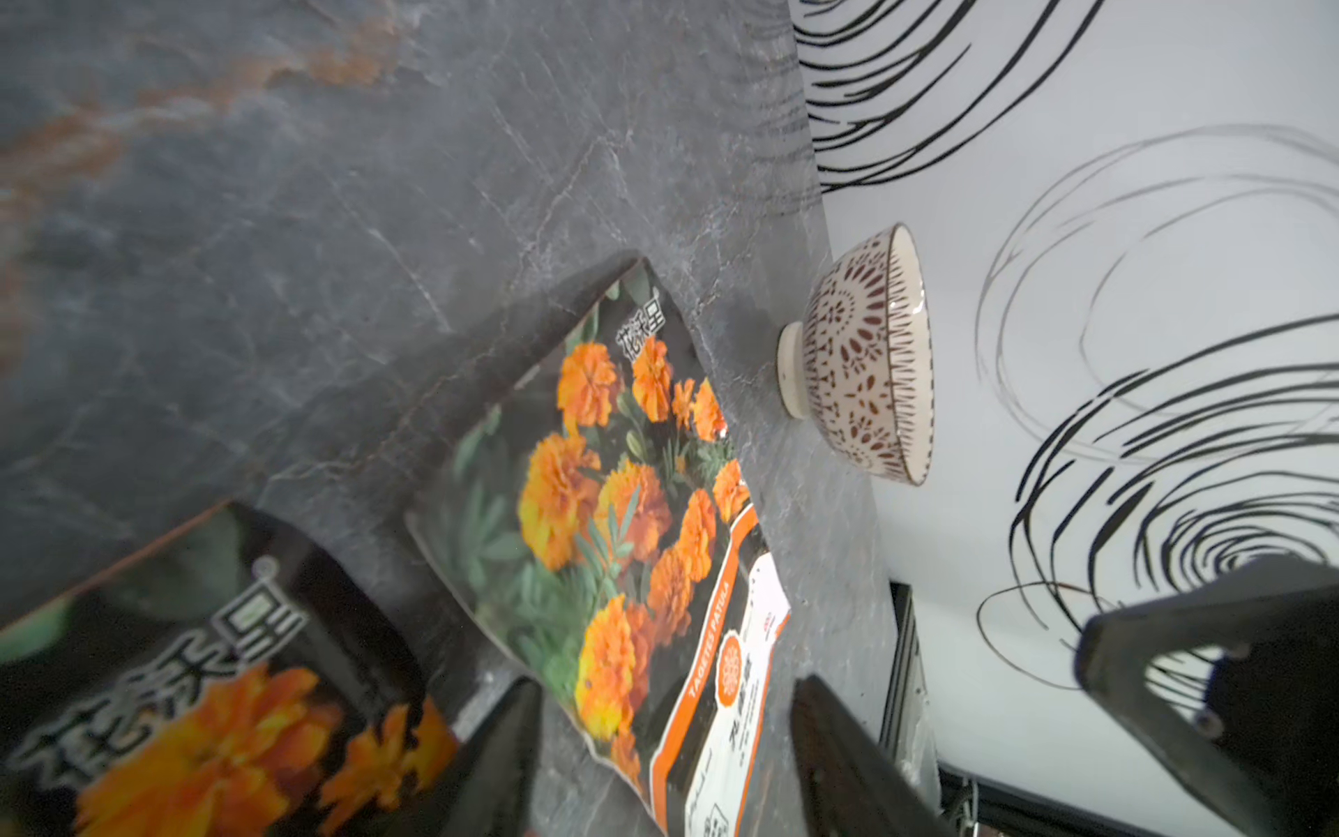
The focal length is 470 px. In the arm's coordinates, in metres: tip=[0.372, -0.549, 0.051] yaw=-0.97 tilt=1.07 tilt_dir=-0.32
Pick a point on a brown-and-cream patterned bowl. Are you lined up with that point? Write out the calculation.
Brown-and-cream patterned bowl: pixel (861, 355)
Spot straight below the gripper: (571, 658)
Offset right in the image ≈ 0.112 m
Offset up in the image ≈ 0.083 m
Image right, in the arm's axes = (cos(yaw), sin(yaw)) = (cos(-0.97), sin(-0.97)) = (0.565, -0.825)
Image up, in the arm's axes = (-sin(yaw), cos(yaw)) = (0.825, 0.565)
Move = offset right × image right + offset up × image up = 0.112 × (0.565, -0.825) + 0.083 × (0.825, 0.565) = (0.132, -0.046) m
Goal = tip + move = (0.372, -0.549) + (0.132, -0.046) = (0.504, -0.595) m
Distance to move = √(0.132² + (-0.046)²) = 0.140 m
Lined up (within 0.02 m)? 0.140 ≥ 0.02, so no
